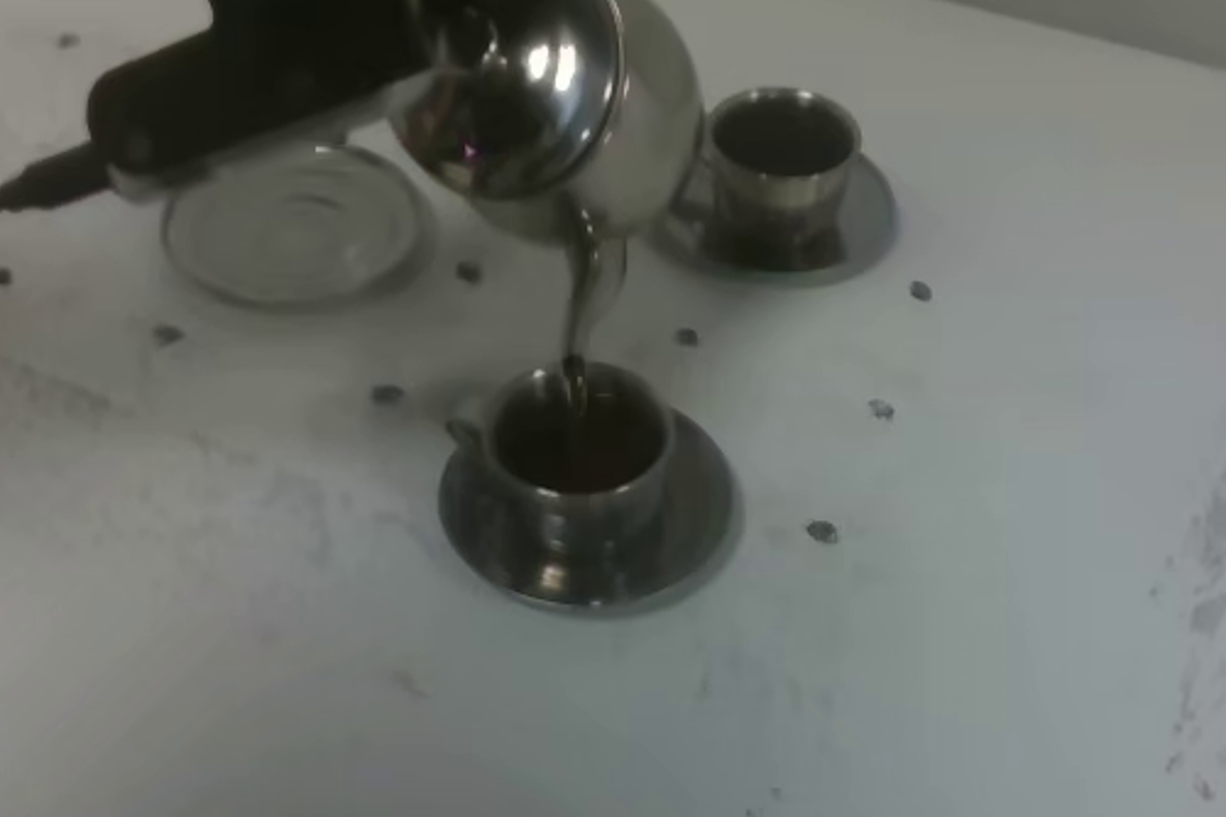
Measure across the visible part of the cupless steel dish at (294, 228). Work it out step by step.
Physical size ~ 9.9 cm
Edges: (165, 255), (426, 203)
Size in the image = sqrt((426 - 165)**2 + (255 - 203)**2) = 266 px
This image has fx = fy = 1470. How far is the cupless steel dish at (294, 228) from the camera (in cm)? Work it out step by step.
Distance from the camera = focal length * physical size / size in the image = 1470 * 9.9 / 266 = 54.7 cm
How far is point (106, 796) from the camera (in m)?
0.406
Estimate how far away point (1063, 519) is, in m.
0.491
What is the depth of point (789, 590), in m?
0.465
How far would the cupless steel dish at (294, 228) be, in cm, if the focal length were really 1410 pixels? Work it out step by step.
Distance from the camera = focal length * physical size / size in the image = 1410 * 9.9 / 266 = 52.5 cm
